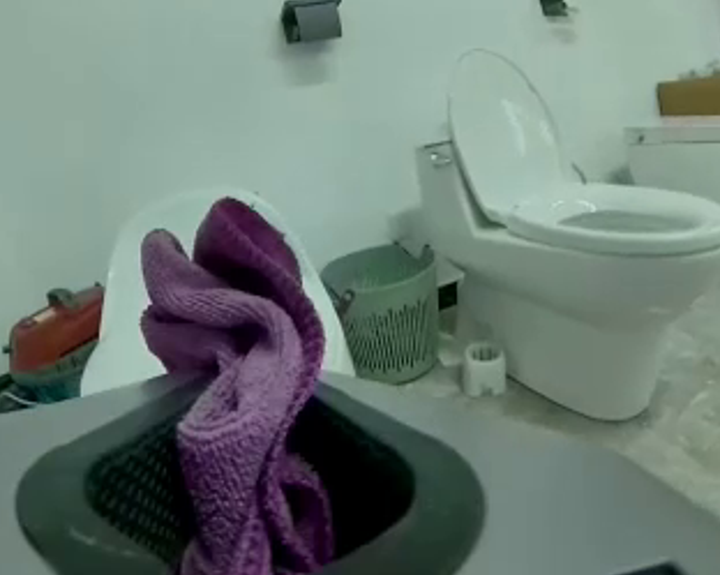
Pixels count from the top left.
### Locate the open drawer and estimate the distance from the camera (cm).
I'd need a view that shows the open drawer, and this one doesn't.

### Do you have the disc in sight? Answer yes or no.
No

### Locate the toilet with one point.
(118, 285)

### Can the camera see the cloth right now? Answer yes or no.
Yes

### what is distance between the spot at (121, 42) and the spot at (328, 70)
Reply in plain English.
The 3D distance between the spot at (121, 42) and the spot at (328, 70) comes to 67 centimeters.

